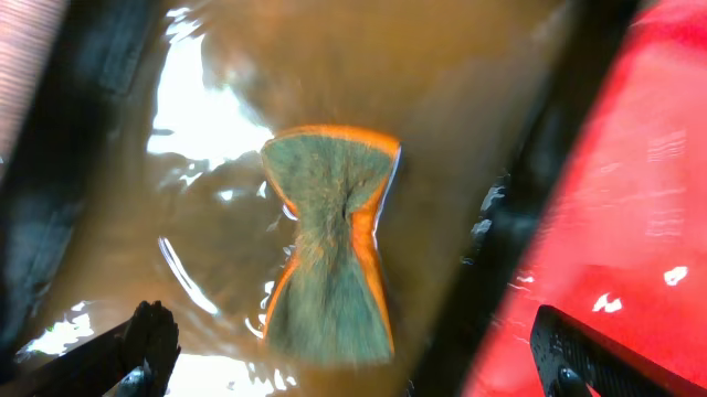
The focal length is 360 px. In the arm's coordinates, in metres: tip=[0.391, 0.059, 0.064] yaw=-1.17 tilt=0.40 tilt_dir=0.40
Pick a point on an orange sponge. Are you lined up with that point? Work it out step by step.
Orange sponge: at (330, 254)
Where the gripper would land: (351, 283)
Error right in the picture ≈ -0.007 m
Error up in the picture ≈ 0.012 m
Picture right, in the arm's axes = (cos(yaw), sin(yaw)) = (cos(-1.17), sin(-1.17)) = (0.390, -0.921)
Picture up, in the arm's axes = (-sin(yaw), cos(yaw)) = (0.921, 0.390)
Move = error right × picture right + error up × picture up = -0.007 × (0.390, -0.921) + 0.012 × (0.921, 0.390) = (0.008, 0.011) m
Goal = tip + move = (0.391, 0.059) + (0.008, 0.011) = (0.399, 0.070) m
Distance to move = √(0.008² + 0.011²) = 0.014 m
Lined up (within 0.02 m)? 0.014 < 0.02, so yes
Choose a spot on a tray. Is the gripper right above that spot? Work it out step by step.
Tray: at (630, 221)
Where the gripper would land: (351, 283)
Error right in the picture ≈ 0.130 m
Error up in the picture ≈ 0.022 m
Picture right, in the arm's axes = (cos(yaw), sin(yaw)) = (cos(-1.17), sin(-1.17)) = (0.390, -0.921)
Picture up, in the arm's axes = (-sin(yaw), cos(yaw)) = (0.921, 0.390)
Move = error right × picture right + error up × picture up = 0.130 × (0.390, -0.921) + 0.022 × (0.921, 0.390) = (0.071, -0.111) m
Goal = tip + move = (0.391, 0.059) + (0.071, -0.111) = (0.462, -0.052) m
Distance to move = √(0.071² + (-0.111)²) = 0.132 m
Lined up (within 0.02 m)? 0.132 ≥ 0.02, so no
